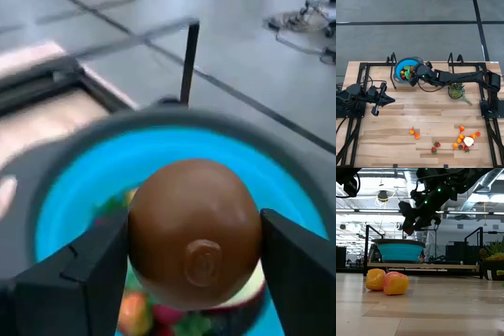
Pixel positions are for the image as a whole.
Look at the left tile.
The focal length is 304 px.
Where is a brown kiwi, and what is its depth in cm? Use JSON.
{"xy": [192, 232], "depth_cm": 8.9}
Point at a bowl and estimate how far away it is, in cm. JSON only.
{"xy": [53, 202], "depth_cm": 19.9}
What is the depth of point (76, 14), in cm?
282.2
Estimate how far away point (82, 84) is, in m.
0.469
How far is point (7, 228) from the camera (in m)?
0.164
